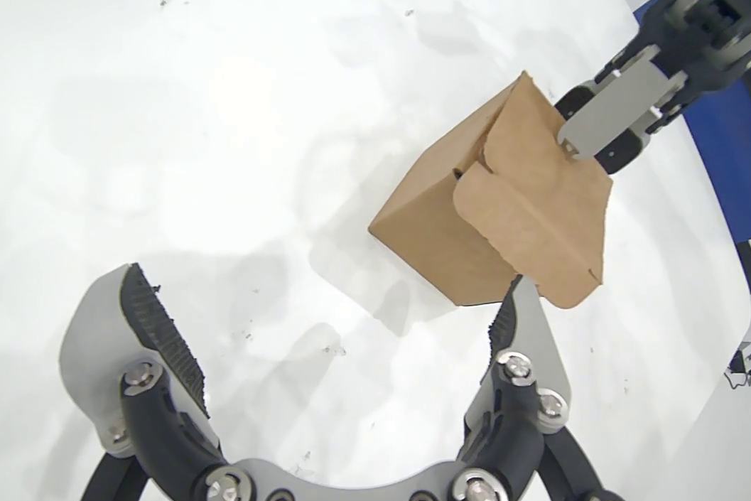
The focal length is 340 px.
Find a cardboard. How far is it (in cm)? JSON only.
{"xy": [493, 202], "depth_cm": 13.4}
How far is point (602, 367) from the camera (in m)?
0.272
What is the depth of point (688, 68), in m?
0.133
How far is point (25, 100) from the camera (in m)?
0.146
